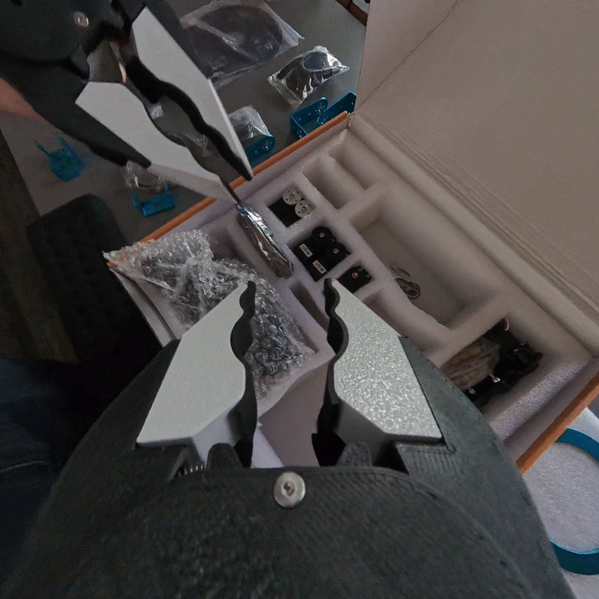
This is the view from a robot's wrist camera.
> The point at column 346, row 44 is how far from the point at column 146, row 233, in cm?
43.9 cm
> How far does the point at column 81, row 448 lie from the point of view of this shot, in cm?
5.9 cm
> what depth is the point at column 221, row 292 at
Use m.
0.198 m
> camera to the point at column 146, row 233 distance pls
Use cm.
34.1 cm
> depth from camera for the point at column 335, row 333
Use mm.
105 mm
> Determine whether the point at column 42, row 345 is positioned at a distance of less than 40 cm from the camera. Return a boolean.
false
